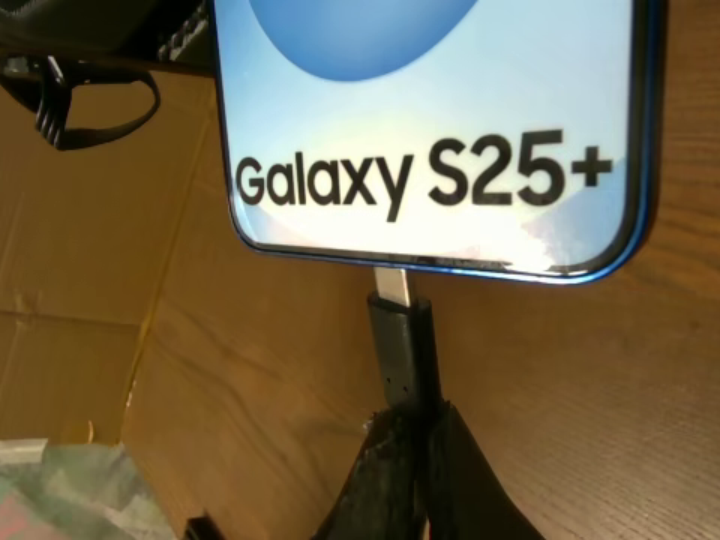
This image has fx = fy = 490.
quick q: the spot at [687, 81] under 20 in from the cam? True or false? true
how far the spot at [93, 150] from the spot at [29, 86]
Answer in a sentence. My estimate is 26.5 in.
Depth reading at the spot at [44, 507]? Tell me briefly. 32.6 in, roughly.
Looking at this photo, what's the depth of the spot at [93, 150]? Tell me briefly. Estimated at 30.3 in.
